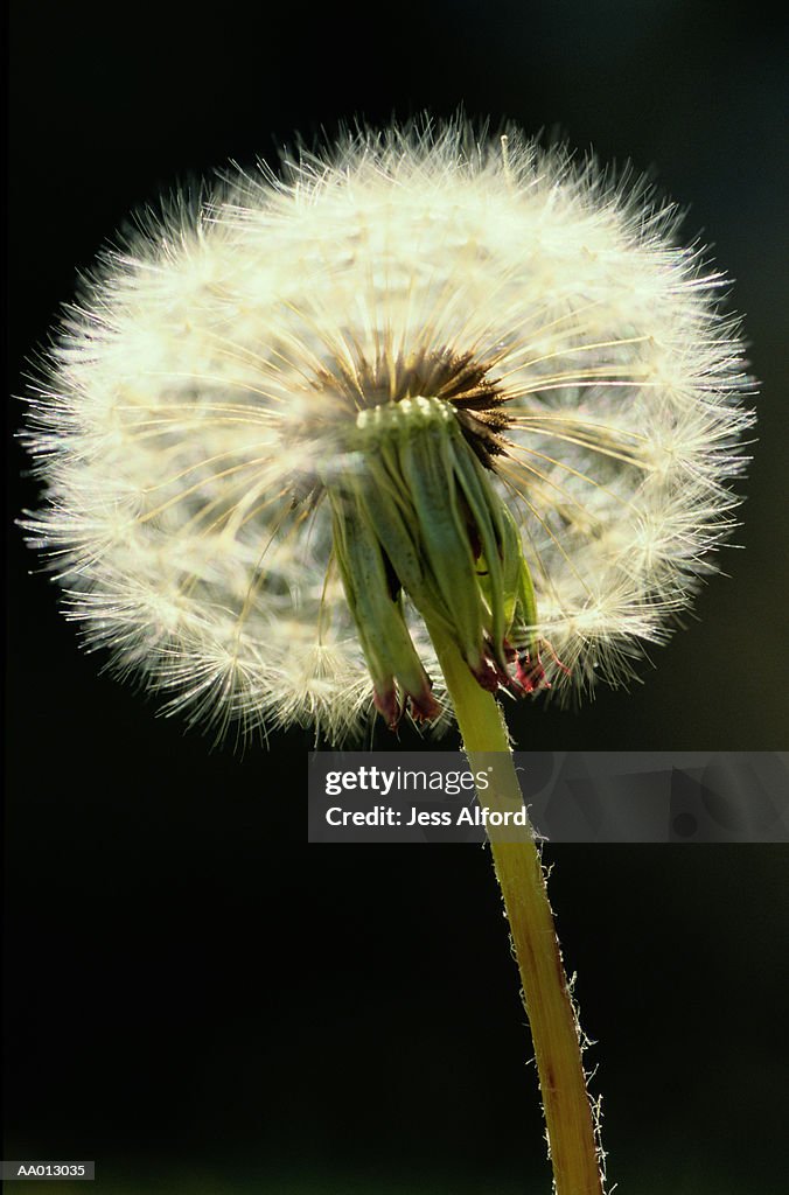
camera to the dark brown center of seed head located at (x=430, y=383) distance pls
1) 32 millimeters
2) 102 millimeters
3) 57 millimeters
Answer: 2
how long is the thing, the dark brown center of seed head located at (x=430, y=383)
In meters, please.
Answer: 0.012 meters
